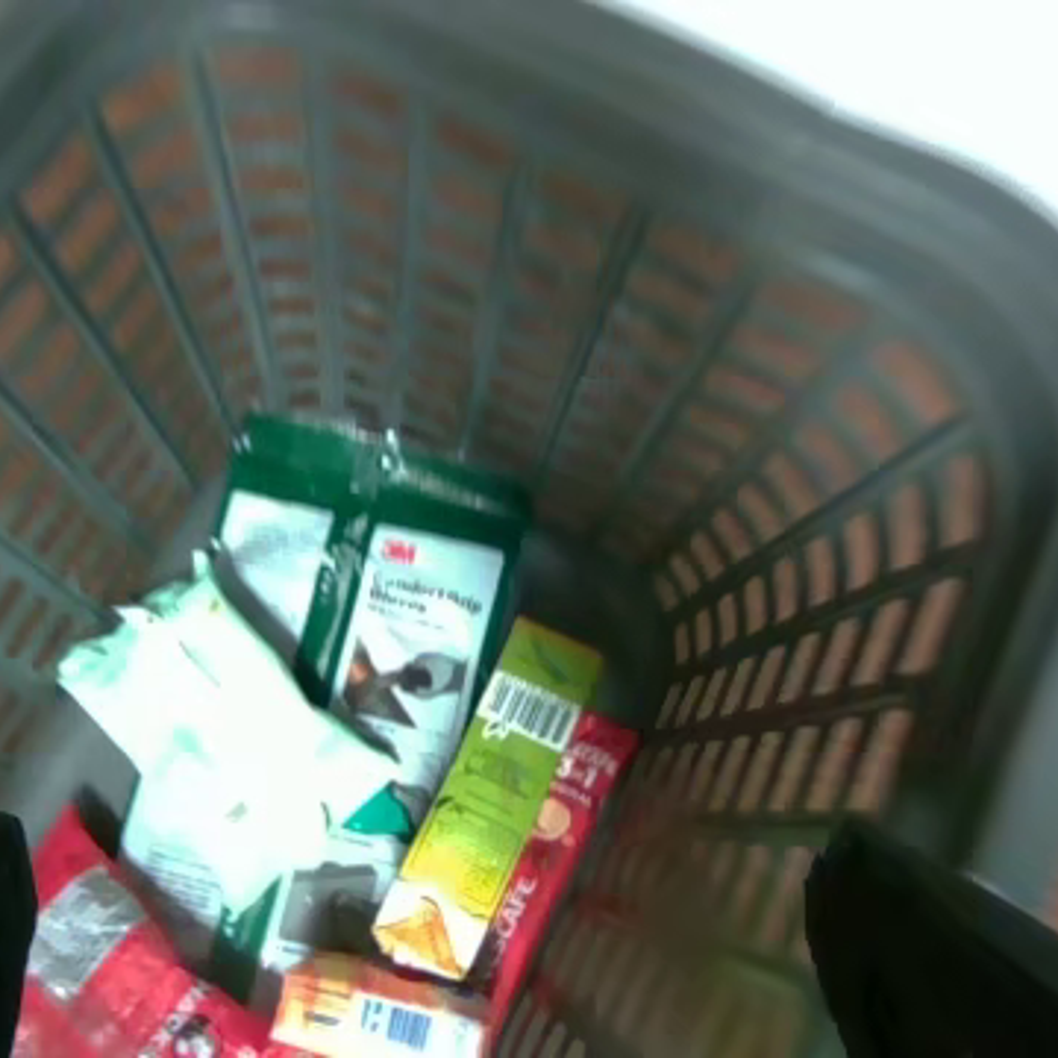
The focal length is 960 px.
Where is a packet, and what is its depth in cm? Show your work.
Pixel: (439, 912)
Opposite edges: (411, 968), (563, 637)
Apparent size = sqrt((563 - 411)^2 + (968 - 637)^2) = 364 px
True size: about 13.6 cm
Depth = focal length * true size / apparent size = 960 * 13.6 / 364 = 35.9 cm
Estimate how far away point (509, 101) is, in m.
0.259
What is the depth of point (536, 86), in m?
0.251
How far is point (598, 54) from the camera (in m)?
0.243
